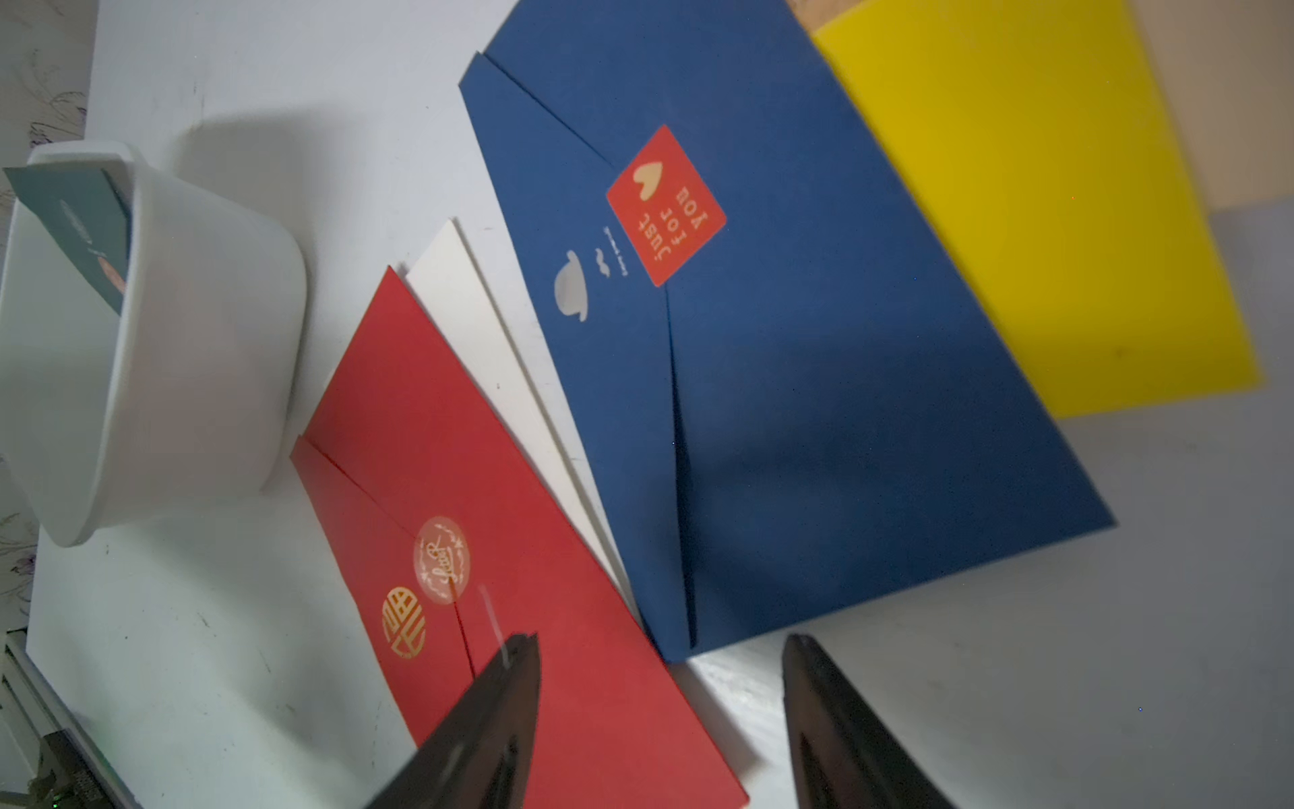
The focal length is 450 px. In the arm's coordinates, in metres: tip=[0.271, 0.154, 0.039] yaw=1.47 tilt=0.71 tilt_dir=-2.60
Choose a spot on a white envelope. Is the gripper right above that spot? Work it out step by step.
White envelope: pixel (482, 329)
Going straight down, the gripper lands at: (710, 609)
Gap right in the picture ≈ -0.092 m
Gap up in the picture ≈ 0.083 m
Picture right, in the arm's axes = (cos(yaw), sin(yaw)) = (cos(1.47), sin(1.47)) = (0.101, 0.995)
Picture up, in the arm's axes = (-sin(yaw), cos(yaw)) = (-0.995, 0.101)
Move = gap right × picture right + gap up × picture up = -0.092 × (0.101, 0.995) + 0.083 × (-0.995, 0.101) = (-0.092, -0.083) m
New position = tip + move = (0.271, 0.154) + (-0.092, -0.083) = (0.179, 0.071) m
Length of the move = √((-0.092)² + (-0.083)²) = 0.124 m
Lined up (within 0.02 m)? 0.124 ≥ 0.02, so no
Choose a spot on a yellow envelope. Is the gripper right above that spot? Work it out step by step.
Yellow envelope: pixel (1035, 212)
Going straight down, the gripper lands at: (710, 609)
Gap right in the picture ≈ 0.074 m
Gap up in the picture ≈ 0.087 m
Picture right, in the arm's axes = (cos(yaw), sin(yaw)) = (cos(1.47), sin(1.47)) = (0.101, 0.995)
Picture up, in the arm's axes = (-sin(yaw), cos(yaw)) = (-0.995, 0.101)
Move = gap right × picture right + gap up × picture up = 0.074 × (0.101, 0.995) + 0.087 × (-0.995, 0.101) = (-0.079, 0.082) m
New position = tip + move = (0.271, 0.154) + (-0.079, 0.082) = (0.192, 0.236) m
Length of the move = √((-0.079)² + 0.082²) = 0.114 m
Lined up (within 0.02 m)? 0.114 ≥ 0.02, so no
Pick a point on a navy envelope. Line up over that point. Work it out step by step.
Navy envelope: pixel (803, 386)
Going straight down, the gripper lands at: (710, 609)
Gap right in the picture ≈ 0.027 m
Gap up in the picture ≈ 0.056 m
Picture right, in the arm's axes = (cos(yaw), sin(yaw)) = (cos(1.47), sin(1.47)) = (0.101, 0.995)
Picture up, in the arm's axes = (-sin(yaw), cos(yaw)) = (-0.995, 0.101)
Move = gap right × picture right + gap up × picture up = 0.027 × (0.101, 0.995) + 0.056 × (-0.995, 0.101) = (-0.053, 0.033) m
New position = tip + move = (0.271, 0.154) + (-0.053, 0.033) = (0.218, 0.187) m
Length of the move = √((-0.053)² + 0.033²) = 0.062 m
Already lined up (within 0.02 m)? 0.062 ≥ 0.02, so no
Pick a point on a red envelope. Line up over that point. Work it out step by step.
Red envelope: pixel (454, 433)
Going straight down, the gripper lands at: (710, 609)
Gap right in the picture ≈ -0.105 m
Gap up in the picture ≈ 0.046 m
Picture right, in the arm's axes = (cos(yaw), sin(yaw)) = (cos(1.47), sin(1.47)) = (0.101, 0.995)
Picture up, in the arm's axes = (-sin(yaw), cos(yaw)) = (-0.995, 0.101)
Move = gap right × picture right + gap up × picture up = -0.105 × (0.101, 0.995) + 0.046 × (-0.995, 0.101) = (-0.056, -0.100) m
New position = tip + move = (0.271, 0.154) + (-0.056, -0.100) = (0.215, 0.054) m
Length of the move = √((-0.056)² + (-0.100)²) = 0.115 m
Already lined up (within 0.02 m)? 0.115 ≥ 0.02, so no
